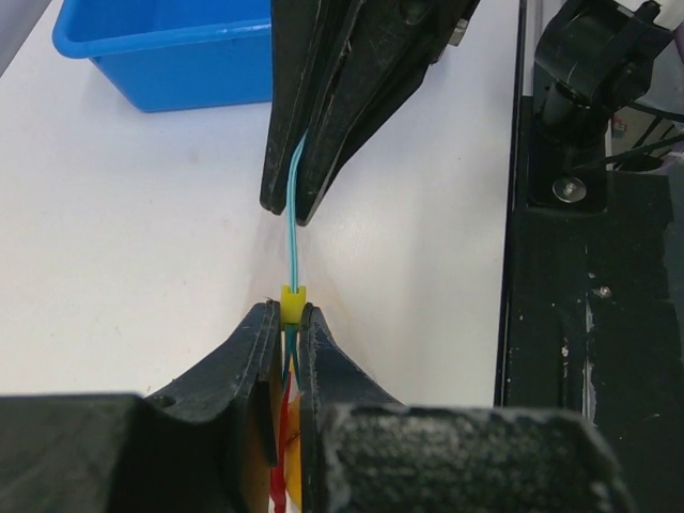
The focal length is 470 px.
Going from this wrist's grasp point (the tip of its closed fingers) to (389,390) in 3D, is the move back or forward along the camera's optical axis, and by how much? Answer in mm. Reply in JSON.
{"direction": "forward", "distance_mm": 249}

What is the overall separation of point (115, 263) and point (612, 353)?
18.67 inches

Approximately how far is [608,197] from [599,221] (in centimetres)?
3.0

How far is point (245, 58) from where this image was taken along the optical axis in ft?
1.55

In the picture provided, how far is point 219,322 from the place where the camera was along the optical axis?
0.44m

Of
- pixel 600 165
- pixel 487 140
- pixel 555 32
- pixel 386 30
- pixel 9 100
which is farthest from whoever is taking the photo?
pixel 9 100

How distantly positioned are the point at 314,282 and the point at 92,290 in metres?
0.23

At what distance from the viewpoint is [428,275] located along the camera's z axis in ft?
1.45

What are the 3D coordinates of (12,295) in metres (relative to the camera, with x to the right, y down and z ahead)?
(-0.354, 0.042, 0.468)

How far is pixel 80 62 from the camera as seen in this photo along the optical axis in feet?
2.04

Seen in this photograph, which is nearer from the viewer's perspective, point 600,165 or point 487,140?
point 600,165

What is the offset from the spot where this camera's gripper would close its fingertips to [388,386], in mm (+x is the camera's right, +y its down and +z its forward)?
(55, 93, 250)

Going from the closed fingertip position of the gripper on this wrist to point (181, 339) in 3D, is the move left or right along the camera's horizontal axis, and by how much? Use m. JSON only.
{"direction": "left", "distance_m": 0.138}

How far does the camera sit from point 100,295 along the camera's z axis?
1.507 ft

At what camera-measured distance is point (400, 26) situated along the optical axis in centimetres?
13.1

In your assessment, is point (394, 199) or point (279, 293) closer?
point (279, 293)

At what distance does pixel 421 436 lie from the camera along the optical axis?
0.107 ft

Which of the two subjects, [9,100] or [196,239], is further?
[9,100]

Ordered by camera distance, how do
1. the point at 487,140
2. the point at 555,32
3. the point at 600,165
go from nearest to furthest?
1. the point at 555,32
2. the point at 600,165
3. the point at 487,140

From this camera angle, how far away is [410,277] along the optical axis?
0.44m

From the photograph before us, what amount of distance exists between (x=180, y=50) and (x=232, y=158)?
4.83 inches

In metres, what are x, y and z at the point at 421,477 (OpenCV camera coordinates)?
(0.005, 0.015, 0.031)

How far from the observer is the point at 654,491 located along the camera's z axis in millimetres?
348

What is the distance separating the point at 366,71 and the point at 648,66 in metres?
0.36

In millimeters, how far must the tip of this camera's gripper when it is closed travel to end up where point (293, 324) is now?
19

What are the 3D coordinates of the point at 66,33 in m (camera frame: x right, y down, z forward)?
(-0.284, -0.230, 0.456)

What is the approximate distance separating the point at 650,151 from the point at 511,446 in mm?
539
